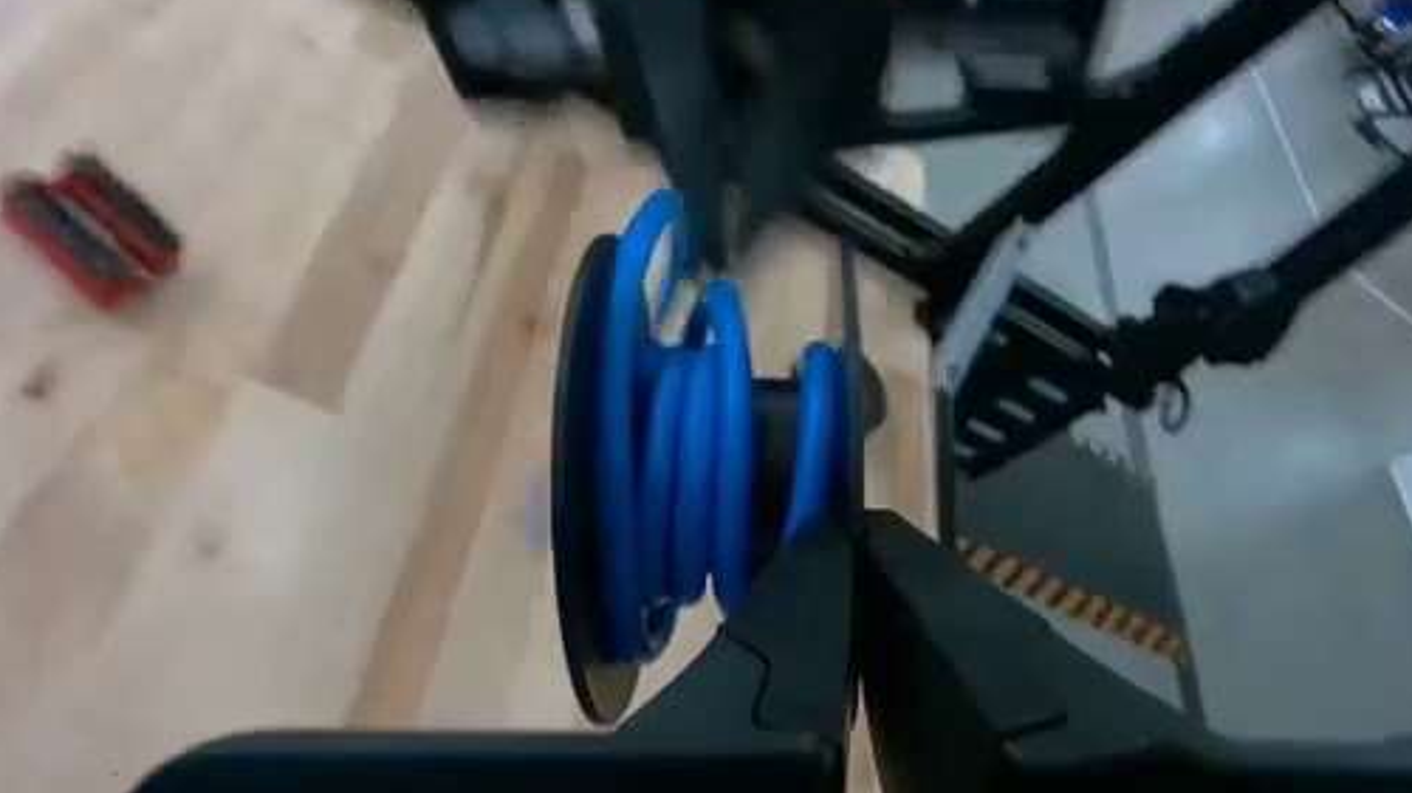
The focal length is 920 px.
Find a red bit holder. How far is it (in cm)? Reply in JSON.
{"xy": [83, 215], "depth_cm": 41.9}
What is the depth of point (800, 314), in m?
0.71
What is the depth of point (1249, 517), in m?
2.65
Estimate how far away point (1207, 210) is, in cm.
349.7
